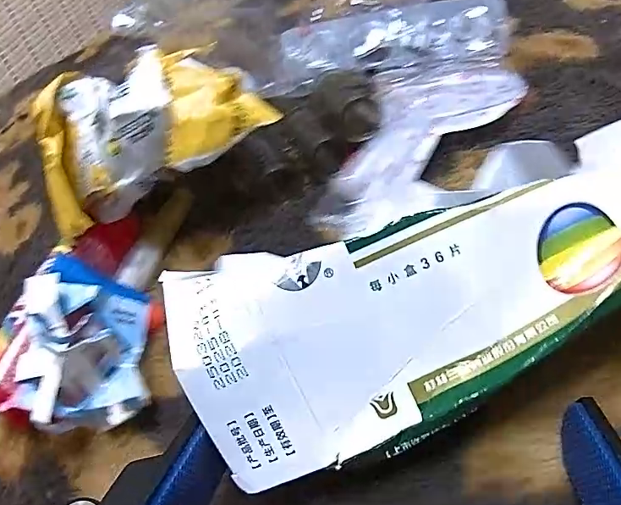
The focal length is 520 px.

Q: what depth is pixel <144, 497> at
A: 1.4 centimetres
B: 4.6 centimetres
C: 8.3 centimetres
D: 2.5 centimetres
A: C: 8.3 centimetres
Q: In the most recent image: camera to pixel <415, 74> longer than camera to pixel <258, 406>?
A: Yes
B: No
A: A: Yes
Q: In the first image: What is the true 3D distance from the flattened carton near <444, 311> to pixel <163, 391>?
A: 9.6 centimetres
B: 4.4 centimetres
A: A: 9.6 centimetres
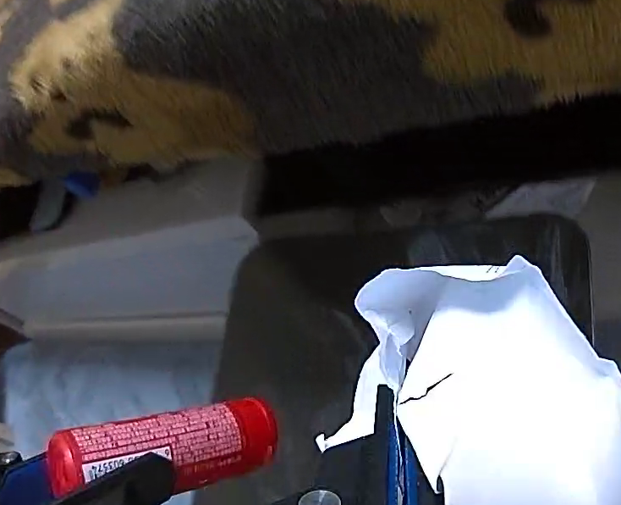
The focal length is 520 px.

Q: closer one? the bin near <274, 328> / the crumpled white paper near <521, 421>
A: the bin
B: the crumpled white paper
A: B: the crumpled white paper
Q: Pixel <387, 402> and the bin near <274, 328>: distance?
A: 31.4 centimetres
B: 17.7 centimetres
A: B: 17.7 centimetres
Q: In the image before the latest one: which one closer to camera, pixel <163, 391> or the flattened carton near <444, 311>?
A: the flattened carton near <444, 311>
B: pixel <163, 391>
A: A: the flattened carton near <444, 311>
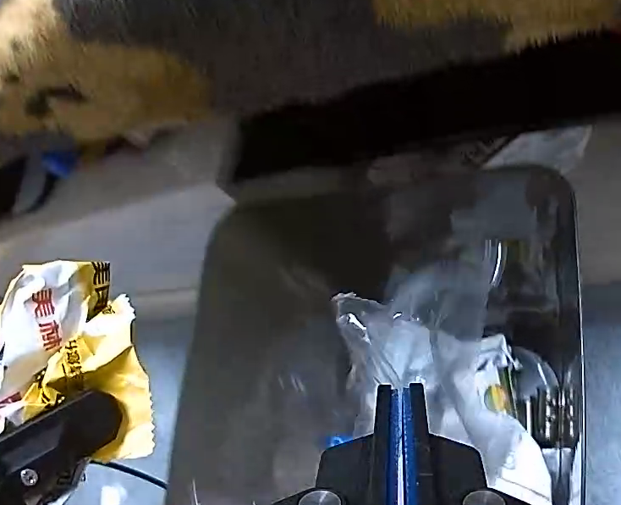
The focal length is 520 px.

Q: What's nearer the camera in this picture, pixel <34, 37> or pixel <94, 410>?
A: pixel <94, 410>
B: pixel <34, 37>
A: A: pixel <94, 410>
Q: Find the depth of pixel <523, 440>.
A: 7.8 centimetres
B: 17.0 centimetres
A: B: 17.0 centimetres
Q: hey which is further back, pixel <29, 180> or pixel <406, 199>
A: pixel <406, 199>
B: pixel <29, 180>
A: B: pixel <29, 180>
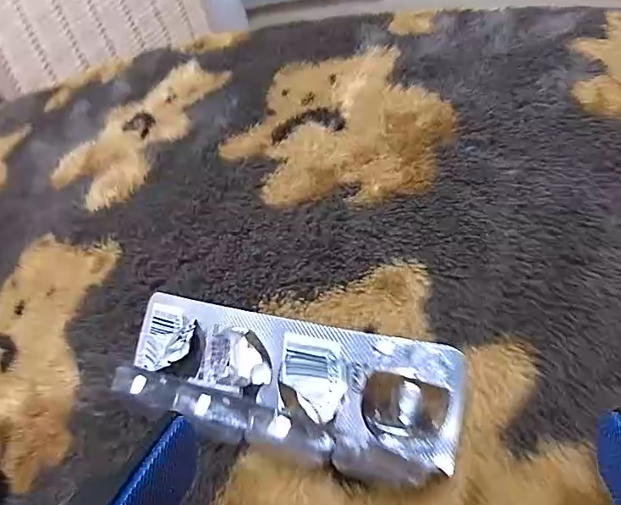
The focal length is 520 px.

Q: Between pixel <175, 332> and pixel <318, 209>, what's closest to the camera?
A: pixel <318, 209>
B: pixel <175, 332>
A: B: pixel <175, 332>
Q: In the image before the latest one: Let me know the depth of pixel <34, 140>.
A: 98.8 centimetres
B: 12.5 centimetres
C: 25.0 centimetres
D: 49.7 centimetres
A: C: 25.0 centimetres
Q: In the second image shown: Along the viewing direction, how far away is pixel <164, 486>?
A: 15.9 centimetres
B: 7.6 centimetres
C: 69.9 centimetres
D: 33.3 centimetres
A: A: 15.9 centimetres
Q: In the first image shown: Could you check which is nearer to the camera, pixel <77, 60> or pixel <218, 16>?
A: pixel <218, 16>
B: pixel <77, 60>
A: A: pixel <218, 16>
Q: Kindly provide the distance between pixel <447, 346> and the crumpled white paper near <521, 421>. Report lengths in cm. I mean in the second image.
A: 2.3 centimetres
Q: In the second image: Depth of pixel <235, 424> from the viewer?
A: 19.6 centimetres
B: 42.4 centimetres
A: A: 19.6 centimetres
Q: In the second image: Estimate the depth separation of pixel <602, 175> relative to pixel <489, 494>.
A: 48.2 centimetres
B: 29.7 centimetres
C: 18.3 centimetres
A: C: 18.3 centimetres
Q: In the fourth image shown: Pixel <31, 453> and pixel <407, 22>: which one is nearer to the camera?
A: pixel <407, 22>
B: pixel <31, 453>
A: B: pixel <31, 453>
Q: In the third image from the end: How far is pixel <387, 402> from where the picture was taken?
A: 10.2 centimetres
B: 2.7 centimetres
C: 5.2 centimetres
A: A: 10.2 centimetres
